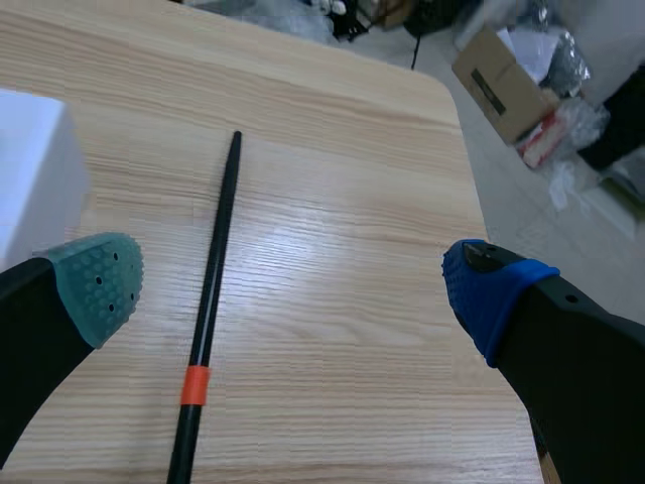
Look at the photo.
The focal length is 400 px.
From the viewpoint of this photo, the black rod @ (x=214, y=301) is 25.2 cm away.
From the viewpoint of this photo, the point at (x=39, y=465) is 19.8 cm away.
From the viewpoint of this photo, the point at (x=367, y=86) is 42.6 cm away.
From the viewpoint of this photo, the point at (x=345, y=397) is 26.6 cm away.
From the viewpoint of this photo, the point at (x=530, y=331) is 8.4 cm away.
From the viewpoint of this photo, the point at (x=623, y=90) is 187.6 cm away.
